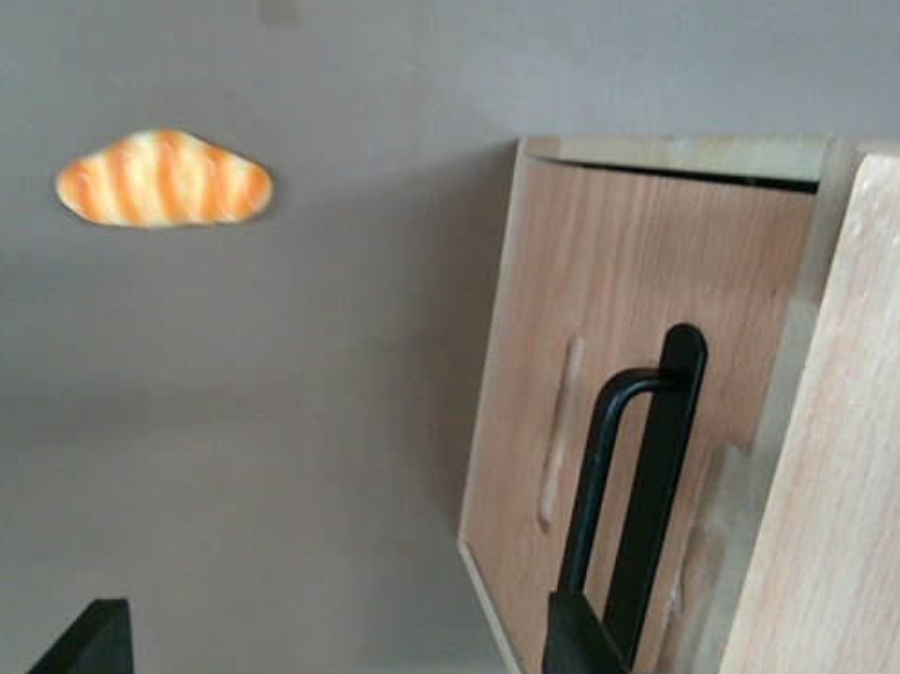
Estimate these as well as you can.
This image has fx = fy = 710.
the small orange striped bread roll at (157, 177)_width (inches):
2.4
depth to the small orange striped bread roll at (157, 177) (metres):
0.455
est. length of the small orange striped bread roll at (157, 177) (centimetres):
13.6
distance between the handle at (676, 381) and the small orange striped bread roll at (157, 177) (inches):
13.3
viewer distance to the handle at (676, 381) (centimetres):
28.9
